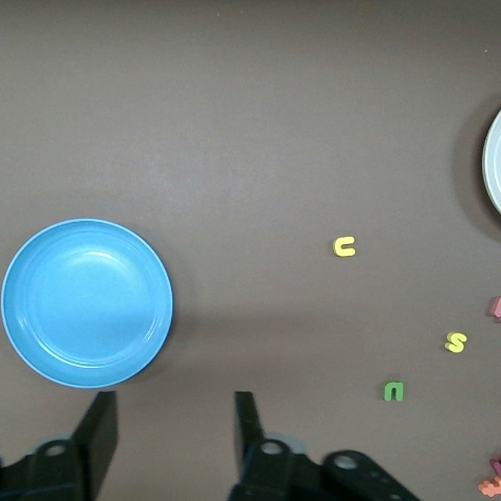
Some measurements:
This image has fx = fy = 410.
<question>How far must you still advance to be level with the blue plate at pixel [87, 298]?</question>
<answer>Something like 0.326 m.</answer>
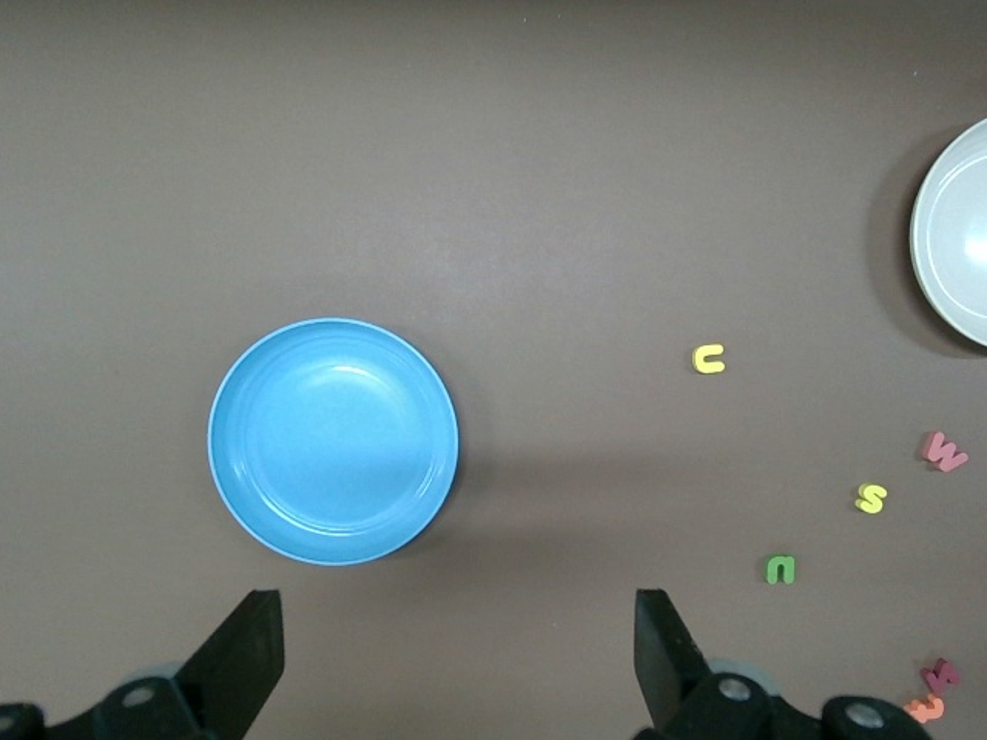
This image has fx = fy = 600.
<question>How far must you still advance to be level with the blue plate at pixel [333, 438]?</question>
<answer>Something like 0.326 m.</answer>
